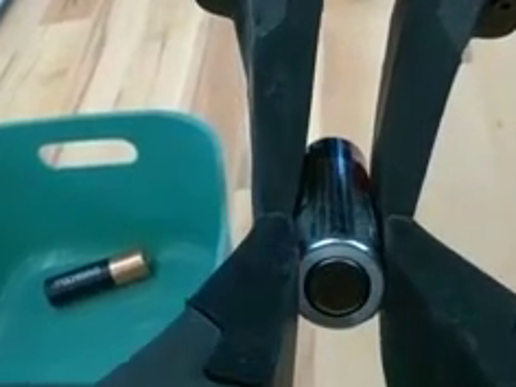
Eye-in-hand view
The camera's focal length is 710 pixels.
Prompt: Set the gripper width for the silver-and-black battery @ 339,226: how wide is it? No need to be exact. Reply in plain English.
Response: Close to 1 cm.

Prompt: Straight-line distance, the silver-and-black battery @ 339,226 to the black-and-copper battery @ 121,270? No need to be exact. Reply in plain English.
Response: About 24 cm.

